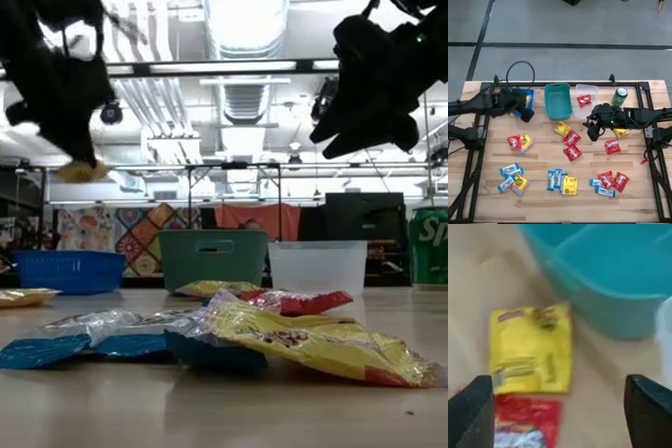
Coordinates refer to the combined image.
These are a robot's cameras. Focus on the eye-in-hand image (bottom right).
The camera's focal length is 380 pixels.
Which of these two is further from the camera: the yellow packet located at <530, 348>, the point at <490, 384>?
yellow packet located at <530, 348>

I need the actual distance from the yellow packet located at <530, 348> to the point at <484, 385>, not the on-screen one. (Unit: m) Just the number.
0.187

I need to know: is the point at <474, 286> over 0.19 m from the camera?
Yes

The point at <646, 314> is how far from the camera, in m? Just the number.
0.245

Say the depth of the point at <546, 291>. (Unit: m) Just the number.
0.329

